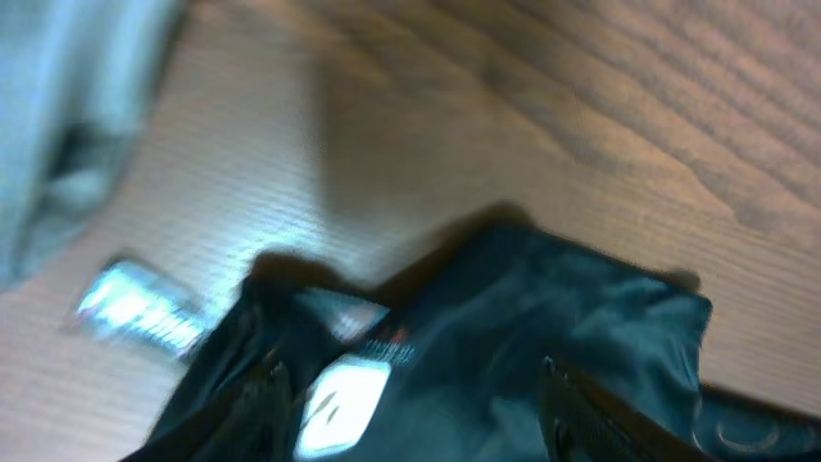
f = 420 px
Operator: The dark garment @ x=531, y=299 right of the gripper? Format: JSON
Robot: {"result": true}
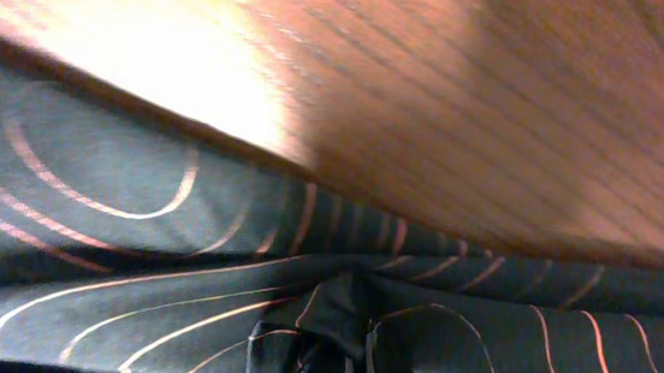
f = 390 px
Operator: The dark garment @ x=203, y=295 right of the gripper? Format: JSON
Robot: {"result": false}
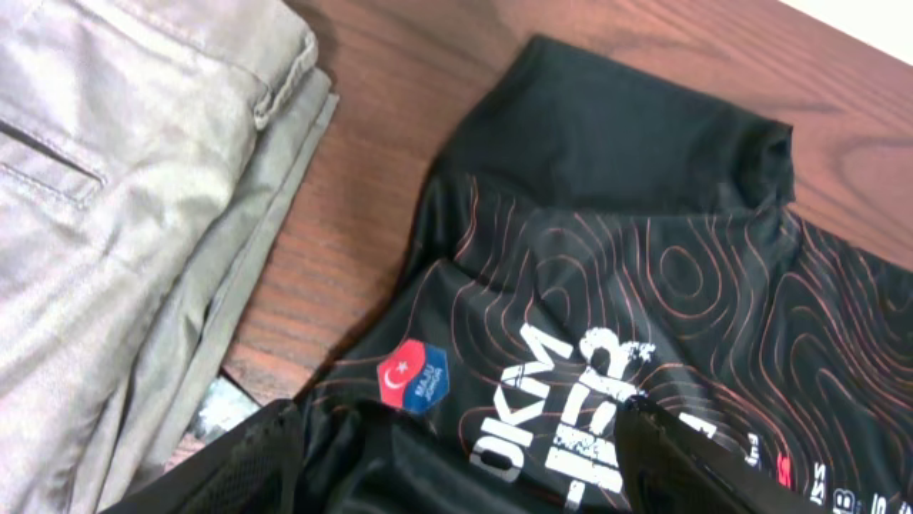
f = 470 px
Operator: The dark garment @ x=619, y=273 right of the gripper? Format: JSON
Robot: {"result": true}
